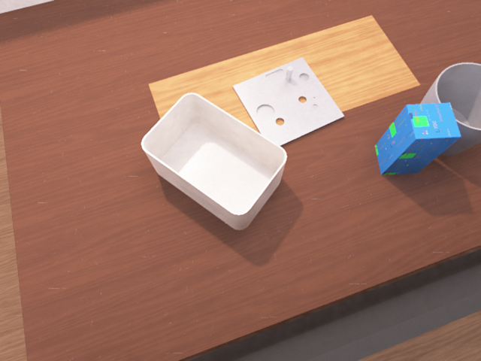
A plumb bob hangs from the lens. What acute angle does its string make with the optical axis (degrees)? 22
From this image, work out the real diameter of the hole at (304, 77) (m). 0.026
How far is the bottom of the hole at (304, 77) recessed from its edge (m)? 0.007
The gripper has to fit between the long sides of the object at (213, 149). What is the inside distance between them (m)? 0.163
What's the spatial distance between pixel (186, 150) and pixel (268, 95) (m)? 0.251
